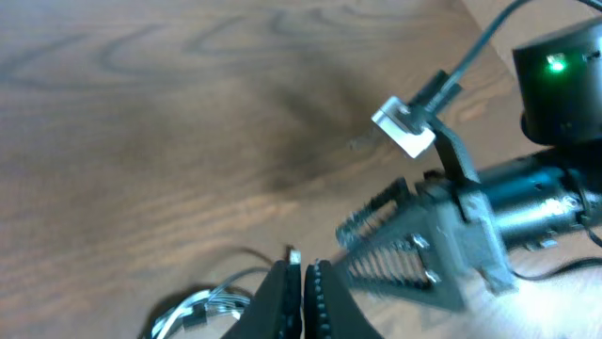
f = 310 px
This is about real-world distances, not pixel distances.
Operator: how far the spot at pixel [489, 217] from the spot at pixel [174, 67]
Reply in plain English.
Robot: 37.3 centimeters or so.
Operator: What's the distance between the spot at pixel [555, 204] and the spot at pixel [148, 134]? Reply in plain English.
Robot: Straight line: 36.6 centimeters.
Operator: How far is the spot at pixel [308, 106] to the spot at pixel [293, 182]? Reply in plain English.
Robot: Roughly 12.0 centimeters in a straight line.
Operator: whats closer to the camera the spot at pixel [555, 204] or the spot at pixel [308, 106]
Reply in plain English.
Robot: The nearer one is the spot at pixel [555, 204].
